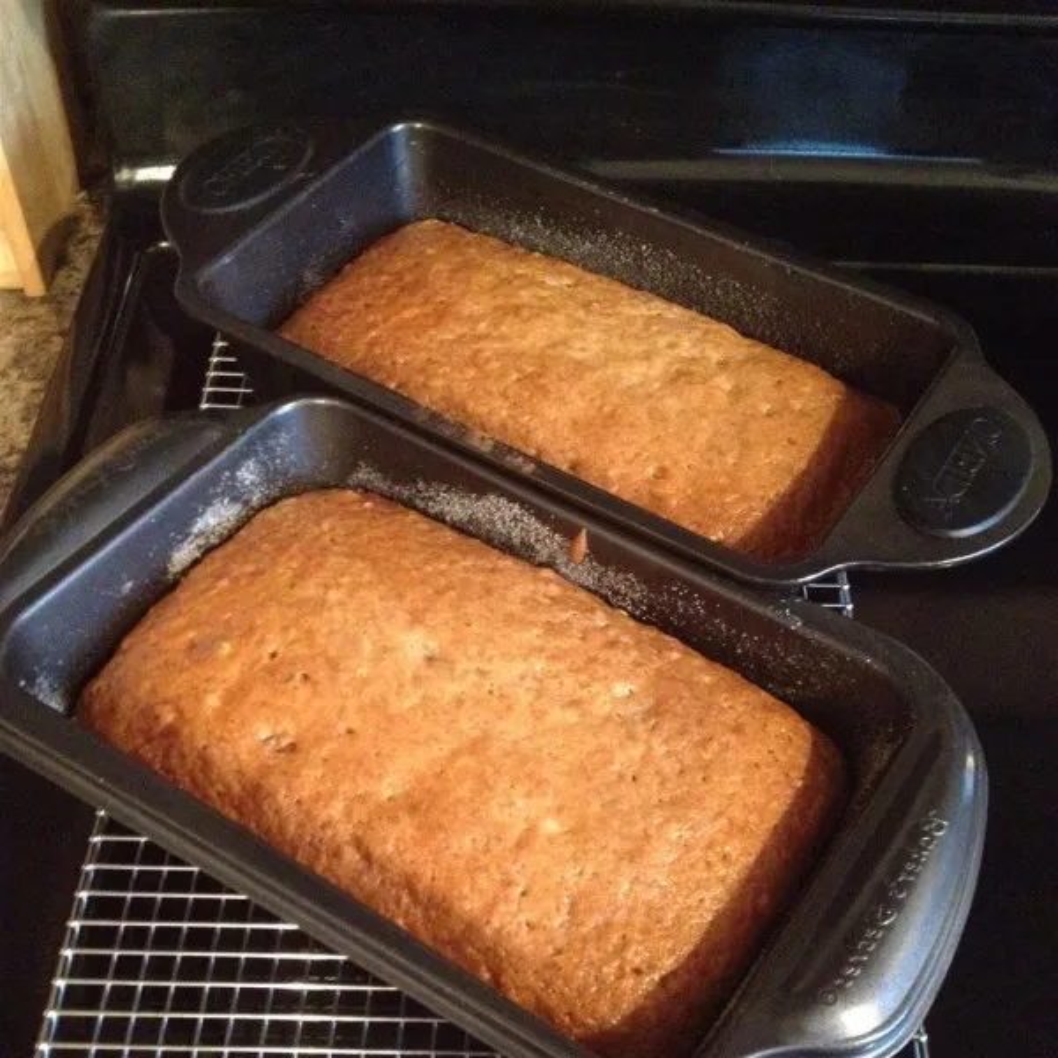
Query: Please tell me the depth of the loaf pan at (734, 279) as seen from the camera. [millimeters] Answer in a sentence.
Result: From the viewpoint of this photo, the loaf pan at (734, 279) is 686 millimeters away.
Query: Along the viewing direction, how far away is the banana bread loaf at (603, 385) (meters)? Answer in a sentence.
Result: The camera is separated from the banana bread loaf at (603, 385) by 0.666 meters.
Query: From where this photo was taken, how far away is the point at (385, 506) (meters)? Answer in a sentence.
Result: The range from the camera to the point at (385, 506) is 0.633 meters.
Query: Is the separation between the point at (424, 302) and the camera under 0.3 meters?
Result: no
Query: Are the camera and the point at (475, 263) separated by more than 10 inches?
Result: yes
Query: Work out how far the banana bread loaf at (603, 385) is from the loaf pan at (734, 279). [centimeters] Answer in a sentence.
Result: Going straight from the banana bread loaf at (603, 385) to the loaf pan at (734, 279) covers 6.1 centimeters.
